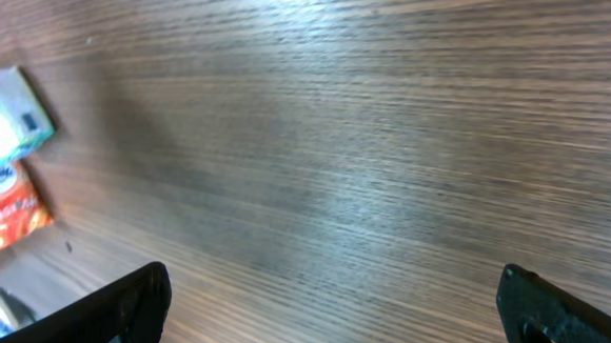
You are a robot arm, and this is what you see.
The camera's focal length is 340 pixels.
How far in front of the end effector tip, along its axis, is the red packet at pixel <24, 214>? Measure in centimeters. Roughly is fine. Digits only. 19
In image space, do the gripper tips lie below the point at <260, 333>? no
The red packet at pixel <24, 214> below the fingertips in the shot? no
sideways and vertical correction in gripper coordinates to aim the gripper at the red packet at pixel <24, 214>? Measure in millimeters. 290 to the left, 110 down
